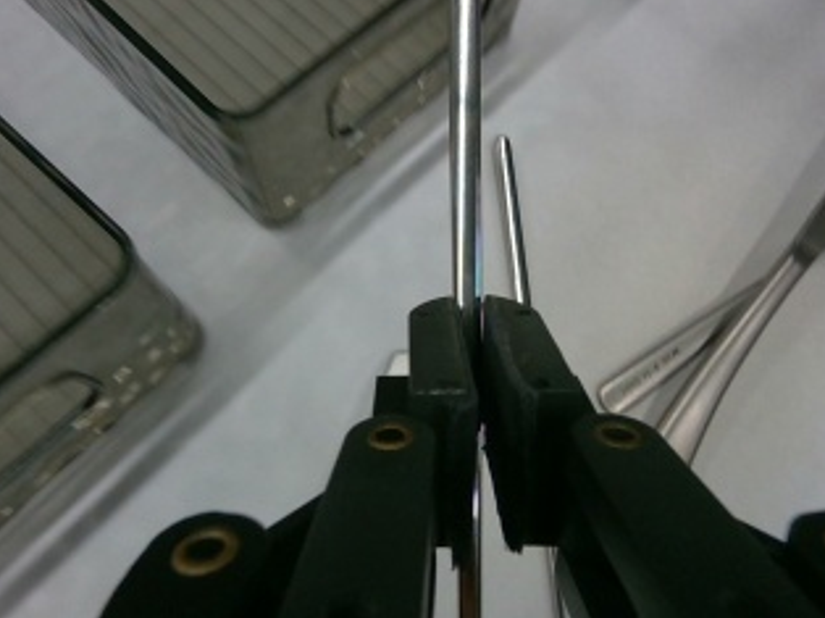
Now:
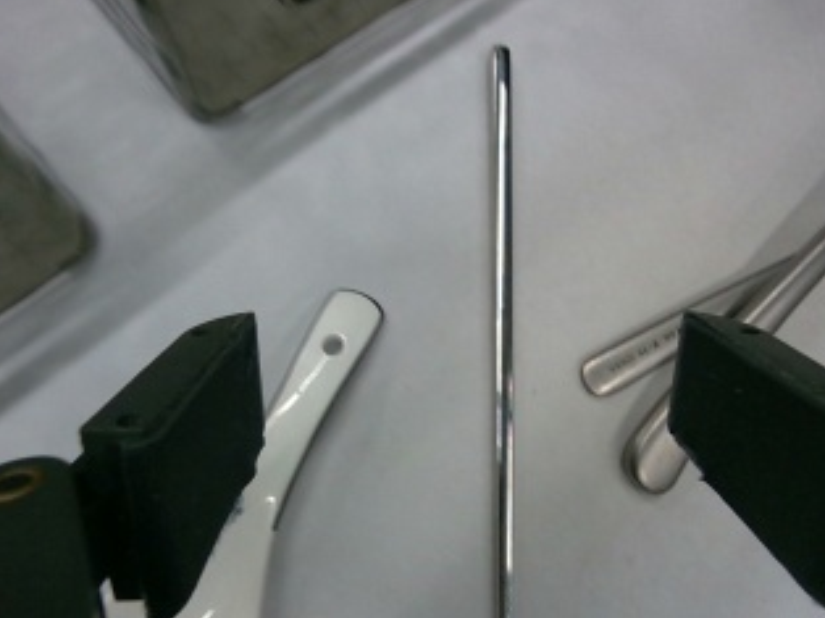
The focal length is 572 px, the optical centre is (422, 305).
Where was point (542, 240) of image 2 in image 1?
[554, 292]
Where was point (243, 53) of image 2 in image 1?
[305, 177]
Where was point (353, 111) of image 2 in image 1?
[389, 204]
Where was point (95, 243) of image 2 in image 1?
[203, 338]
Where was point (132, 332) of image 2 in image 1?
[239, 404]
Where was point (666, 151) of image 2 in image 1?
[646, 204]
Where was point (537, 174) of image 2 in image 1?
[543, 238]
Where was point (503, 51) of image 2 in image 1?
[504, 140]
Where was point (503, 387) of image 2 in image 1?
hidden
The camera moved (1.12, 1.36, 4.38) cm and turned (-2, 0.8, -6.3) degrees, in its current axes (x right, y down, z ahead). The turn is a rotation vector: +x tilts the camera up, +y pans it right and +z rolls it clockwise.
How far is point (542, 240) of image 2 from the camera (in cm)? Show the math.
Match in image 1: (554, 292)
Lens distortion: small
With the camera's turn undone = (554, 292) rotated by (2, -0.8, 6.3) degrees = (547, 286)
Disparity in y = 286 - 240 = 46 px
Pixels from centre = 286 - 305 = -19 px
Depth = (focal length * move down - pixels from centre * move ahead) / disparity = (572 * 1.36 - (-19) * 4.38) / 46 = (777.92 - (-83.22)) / 46 = 861.14 / 46 = 18.7 cm
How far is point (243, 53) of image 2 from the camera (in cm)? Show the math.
Match in image 1: (305, 177)
Lens distortion: small
With the camera's turn undone = (305, 177) rotated by (2, -0.8, 6.3) degrees = (312, 143)
Disparity in y = 143 - 53 = 90 px
Pixels from centre = 143 - 305 = -162 px
Depth = (focal length * move down - pixels from centre * move ahead) / disparity = (572 * 1.36 - (-162) * 4.38) / 90 = (777.92 - (-709.56)) / 90 = 1487.48 / 90 = 16.5 cm
